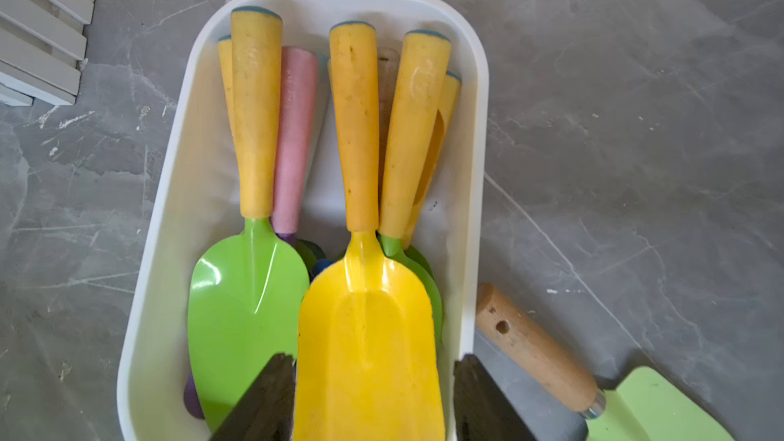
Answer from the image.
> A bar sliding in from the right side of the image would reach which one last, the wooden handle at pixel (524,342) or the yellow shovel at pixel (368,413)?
the yellow shovel
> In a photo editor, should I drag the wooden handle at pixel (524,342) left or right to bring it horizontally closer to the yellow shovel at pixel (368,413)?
left
